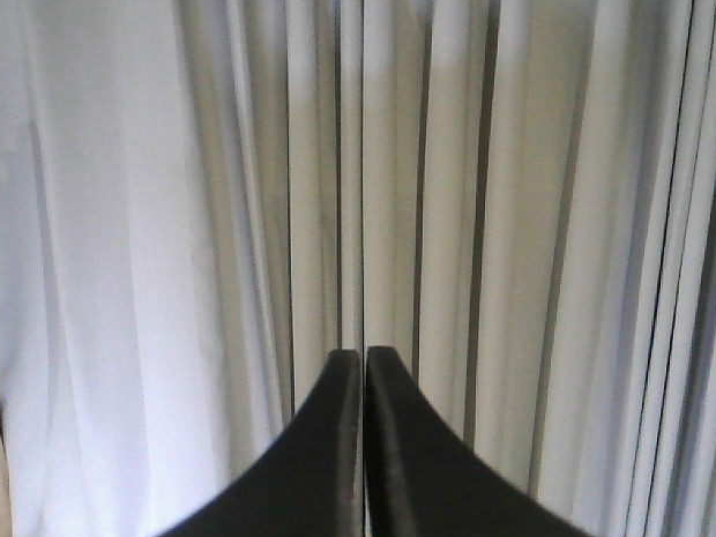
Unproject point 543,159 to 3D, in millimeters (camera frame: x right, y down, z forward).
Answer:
(330, -194, 1016)

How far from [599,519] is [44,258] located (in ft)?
3.92

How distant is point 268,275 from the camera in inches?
41.54

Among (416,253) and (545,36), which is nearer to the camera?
(545,36)

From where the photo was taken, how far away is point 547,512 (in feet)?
0.22

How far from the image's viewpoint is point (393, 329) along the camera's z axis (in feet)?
3.54

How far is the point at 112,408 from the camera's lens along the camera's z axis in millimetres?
1016

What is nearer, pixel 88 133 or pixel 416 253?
pixel 88 133

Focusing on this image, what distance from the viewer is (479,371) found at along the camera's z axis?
1.10 m

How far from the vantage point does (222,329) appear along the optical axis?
3.357ft

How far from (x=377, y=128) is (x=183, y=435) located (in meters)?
0.64

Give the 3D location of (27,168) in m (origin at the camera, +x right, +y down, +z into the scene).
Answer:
(-0.575, -0.175, 0.999)

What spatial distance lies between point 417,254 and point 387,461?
1.01 m

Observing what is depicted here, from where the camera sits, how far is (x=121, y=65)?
2.978ft

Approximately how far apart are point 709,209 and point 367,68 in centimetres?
61.4

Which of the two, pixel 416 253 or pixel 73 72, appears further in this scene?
pixel 416 253

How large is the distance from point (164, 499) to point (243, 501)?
3.666ft

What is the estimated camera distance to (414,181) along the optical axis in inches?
41.35

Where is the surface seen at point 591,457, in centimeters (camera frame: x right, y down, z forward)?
(46.3, 37.5, 115.8)

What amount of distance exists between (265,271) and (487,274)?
405mm

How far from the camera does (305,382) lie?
1119 millimetres
